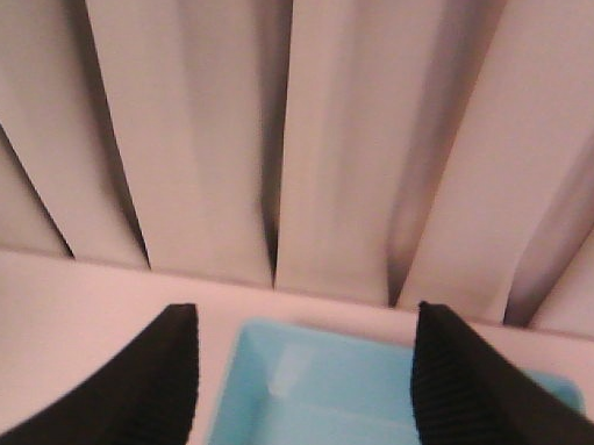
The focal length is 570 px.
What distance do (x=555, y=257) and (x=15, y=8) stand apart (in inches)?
17.24

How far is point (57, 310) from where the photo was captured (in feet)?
1.787

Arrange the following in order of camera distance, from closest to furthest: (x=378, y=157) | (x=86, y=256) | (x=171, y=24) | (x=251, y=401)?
1. (x=171, y=24)
2. (x=378, y=157)
3. (x=251, y=401)
4. (x=86, y=256)

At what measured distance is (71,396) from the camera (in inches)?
3.11

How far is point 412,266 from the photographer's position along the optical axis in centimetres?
49.6

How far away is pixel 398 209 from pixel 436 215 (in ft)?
0.137

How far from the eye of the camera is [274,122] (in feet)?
1.359

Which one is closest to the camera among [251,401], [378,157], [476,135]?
[476,135]

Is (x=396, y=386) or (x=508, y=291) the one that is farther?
(x=508, y=291)

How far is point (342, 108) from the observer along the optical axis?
1.176ft

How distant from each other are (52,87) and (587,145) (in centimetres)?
35.8

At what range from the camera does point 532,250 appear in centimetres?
47.1

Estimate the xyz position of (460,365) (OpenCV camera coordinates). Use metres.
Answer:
(0.025, 0.022, 0.089)

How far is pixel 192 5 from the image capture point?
320 mm

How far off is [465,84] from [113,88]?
23.4 cm

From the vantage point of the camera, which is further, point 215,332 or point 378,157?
point 215,332

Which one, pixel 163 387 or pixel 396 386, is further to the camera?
pixel 396 386

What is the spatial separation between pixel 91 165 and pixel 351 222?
21.4 centimetres

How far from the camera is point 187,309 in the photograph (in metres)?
0.110

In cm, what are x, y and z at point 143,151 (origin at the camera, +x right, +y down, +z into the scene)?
(-11.4, -5.3, 42.7)

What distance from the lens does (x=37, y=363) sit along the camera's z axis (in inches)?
20.09

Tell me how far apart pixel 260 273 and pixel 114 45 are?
0.861 feet

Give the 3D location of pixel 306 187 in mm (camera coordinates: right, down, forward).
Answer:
(7, -26, 422)
